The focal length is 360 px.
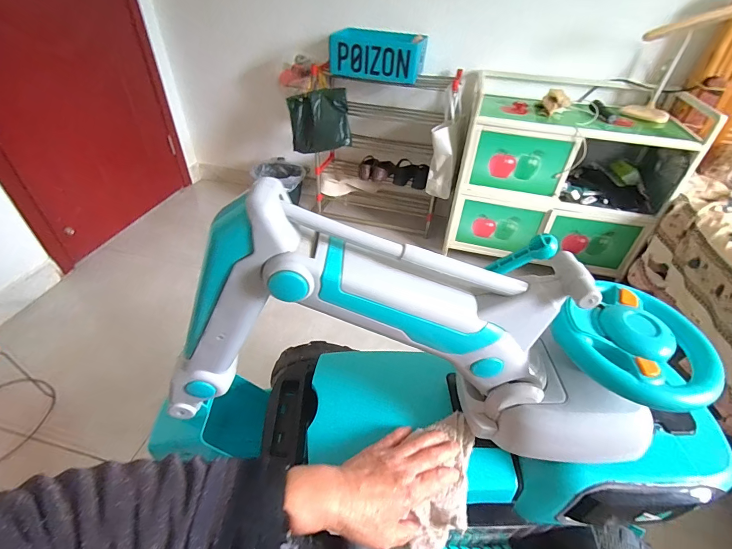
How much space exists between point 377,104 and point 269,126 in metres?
0.603

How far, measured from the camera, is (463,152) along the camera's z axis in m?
1.364

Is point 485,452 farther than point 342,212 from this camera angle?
No

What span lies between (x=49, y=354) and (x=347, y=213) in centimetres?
132.0

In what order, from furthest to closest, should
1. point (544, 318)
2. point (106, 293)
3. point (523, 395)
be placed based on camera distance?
point (106, 293)
point (523, 395)
point (544, 318)

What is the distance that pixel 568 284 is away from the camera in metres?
0.314

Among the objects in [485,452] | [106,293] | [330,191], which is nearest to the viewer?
[485,452]

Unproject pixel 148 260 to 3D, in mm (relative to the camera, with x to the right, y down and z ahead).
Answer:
(-822, -54, 1364)

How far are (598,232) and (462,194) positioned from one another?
536mm

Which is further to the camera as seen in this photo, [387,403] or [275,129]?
[275,129]

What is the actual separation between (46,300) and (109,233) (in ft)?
1.293

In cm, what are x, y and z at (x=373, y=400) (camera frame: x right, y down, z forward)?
(1.0, 17.0, 48.5)

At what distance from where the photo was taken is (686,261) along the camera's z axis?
115.0 cm

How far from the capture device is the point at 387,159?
1.751m

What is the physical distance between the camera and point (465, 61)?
4.978 ft

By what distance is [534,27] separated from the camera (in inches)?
52.69

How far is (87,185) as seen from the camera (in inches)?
59.69

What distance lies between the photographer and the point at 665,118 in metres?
1.299

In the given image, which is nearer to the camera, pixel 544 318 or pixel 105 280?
pixel 544 318

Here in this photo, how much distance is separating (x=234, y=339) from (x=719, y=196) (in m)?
1.608

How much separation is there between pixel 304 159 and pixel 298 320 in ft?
3.133

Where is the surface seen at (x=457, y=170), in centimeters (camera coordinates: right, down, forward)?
(35.9, -40.8, 140.8)

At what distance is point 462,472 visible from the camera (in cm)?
39.4
